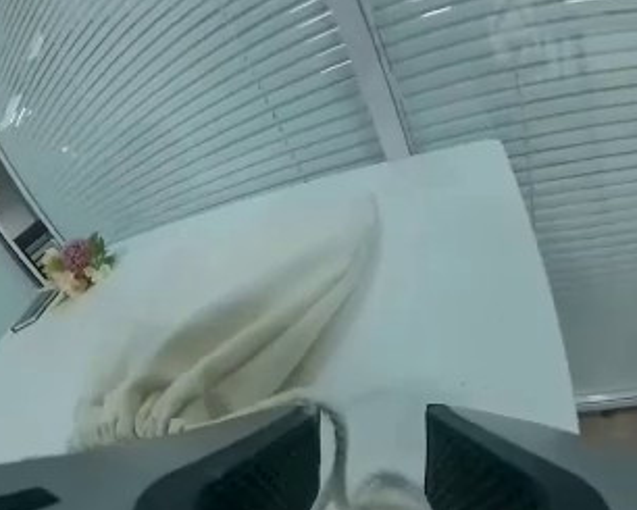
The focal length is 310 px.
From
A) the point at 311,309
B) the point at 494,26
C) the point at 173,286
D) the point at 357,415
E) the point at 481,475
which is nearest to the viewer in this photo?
the point at 481,475

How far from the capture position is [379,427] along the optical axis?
0.138m

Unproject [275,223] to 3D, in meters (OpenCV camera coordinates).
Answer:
(-0.052, -0.038, 0.384)

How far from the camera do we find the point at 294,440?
0.088 meters

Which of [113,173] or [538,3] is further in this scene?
[113,173]

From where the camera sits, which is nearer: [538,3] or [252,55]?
[538,3]

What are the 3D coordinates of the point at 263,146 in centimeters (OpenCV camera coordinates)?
(-9.1, -17.2, 49.1)

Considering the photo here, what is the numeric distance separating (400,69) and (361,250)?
0.811ft

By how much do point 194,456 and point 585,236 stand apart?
52.5 centimetres

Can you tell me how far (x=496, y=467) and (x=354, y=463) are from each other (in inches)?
3.35

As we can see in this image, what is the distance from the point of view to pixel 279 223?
0.379 m

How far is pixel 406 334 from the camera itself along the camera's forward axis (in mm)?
175

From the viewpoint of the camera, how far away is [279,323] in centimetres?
21.9

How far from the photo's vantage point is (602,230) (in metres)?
0.347

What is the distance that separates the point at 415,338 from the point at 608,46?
39.7 cm

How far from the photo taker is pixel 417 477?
0.112m

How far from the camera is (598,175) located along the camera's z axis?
0.312 metres

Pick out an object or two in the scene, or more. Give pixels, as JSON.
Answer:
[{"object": "looped drawstring", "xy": [338, 438]}, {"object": "bag", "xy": [227, 338]}]
